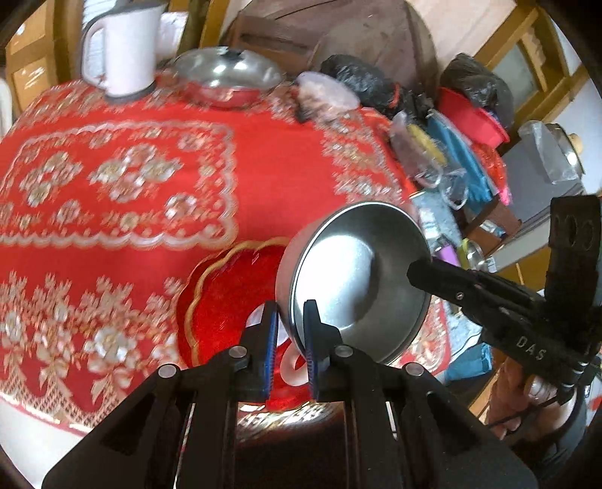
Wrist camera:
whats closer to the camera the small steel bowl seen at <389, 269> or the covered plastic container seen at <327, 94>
The small steel bowl

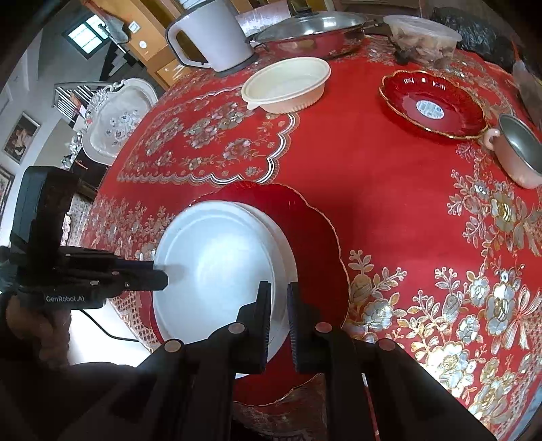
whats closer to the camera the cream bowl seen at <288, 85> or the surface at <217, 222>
The surface at <217, 222>

